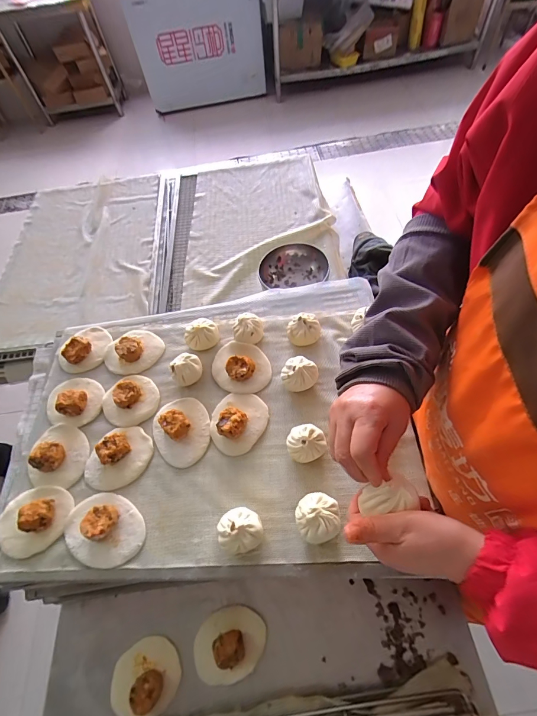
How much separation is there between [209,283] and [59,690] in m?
0.729

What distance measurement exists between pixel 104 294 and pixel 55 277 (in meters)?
0.154

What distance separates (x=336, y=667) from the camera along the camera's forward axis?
1.528ft

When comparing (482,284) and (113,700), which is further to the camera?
(113,700)

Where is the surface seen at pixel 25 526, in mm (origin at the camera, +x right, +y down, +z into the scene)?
(-320, 222, 445)

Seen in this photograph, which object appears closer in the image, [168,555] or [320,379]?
[168,555]

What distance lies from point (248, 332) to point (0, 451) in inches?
48.39

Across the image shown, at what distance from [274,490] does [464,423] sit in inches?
10.38

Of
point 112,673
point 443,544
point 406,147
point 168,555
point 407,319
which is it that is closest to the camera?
point 443,544

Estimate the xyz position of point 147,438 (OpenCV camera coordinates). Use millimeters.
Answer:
(-187, 125, 521)

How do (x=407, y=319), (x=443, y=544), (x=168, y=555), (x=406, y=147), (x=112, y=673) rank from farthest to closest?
(x=406, y=147), (x=112, y=673), (x=168, y=555), (x=407, y=319), (x=443, y=544)

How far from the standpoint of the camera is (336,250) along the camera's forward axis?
2.628 feet

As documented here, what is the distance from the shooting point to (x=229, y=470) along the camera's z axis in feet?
1.595

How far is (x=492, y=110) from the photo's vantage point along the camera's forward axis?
245mm

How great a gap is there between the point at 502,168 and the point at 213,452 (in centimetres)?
45.6

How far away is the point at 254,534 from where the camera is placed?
16.06 inches

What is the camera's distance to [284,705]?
0.437m

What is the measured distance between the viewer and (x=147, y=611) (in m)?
0.520

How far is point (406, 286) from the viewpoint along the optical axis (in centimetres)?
36.9

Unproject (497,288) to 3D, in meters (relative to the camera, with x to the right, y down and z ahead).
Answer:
(0.178, -0.054, 0.262)

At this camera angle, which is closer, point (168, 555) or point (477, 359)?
point (477, 359)

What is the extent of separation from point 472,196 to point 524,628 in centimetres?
34.8

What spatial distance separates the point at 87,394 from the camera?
1.845 ft
